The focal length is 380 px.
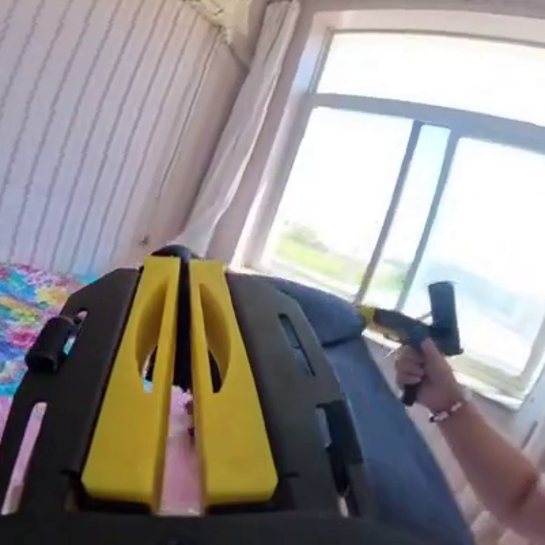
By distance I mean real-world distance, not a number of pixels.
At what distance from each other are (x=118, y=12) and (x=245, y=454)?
2.981 m

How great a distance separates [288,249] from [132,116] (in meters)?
1.673

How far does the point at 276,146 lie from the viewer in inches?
129.15

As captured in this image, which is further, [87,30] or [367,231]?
[367,231]

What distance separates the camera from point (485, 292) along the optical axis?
2315 millimetres

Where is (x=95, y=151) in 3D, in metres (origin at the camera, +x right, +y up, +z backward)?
(-1.256, 0.882, -2.470)

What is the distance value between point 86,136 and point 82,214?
582 mm

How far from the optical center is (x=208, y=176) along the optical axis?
3202mm

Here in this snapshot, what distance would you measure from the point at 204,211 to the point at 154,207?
431 millimetres

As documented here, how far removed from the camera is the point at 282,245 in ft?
10.841

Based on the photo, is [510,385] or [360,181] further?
[360,181]

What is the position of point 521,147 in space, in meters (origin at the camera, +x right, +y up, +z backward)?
(1.727, 0.802, -2.273)

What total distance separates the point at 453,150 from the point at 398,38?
1216mm

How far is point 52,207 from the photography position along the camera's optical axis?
92.86 inches

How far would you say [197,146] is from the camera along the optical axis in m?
3.181

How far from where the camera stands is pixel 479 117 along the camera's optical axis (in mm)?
2464

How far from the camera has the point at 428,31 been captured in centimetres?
275.4

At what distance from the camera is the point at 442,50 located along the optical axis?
2684 mm

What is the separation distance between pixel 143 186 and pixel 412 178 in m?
2.092

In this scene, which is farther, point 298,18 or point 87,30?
point 298,18

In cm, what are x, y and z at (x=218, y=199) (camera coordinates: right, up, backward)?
(-44.1, 60.8, -310.5)
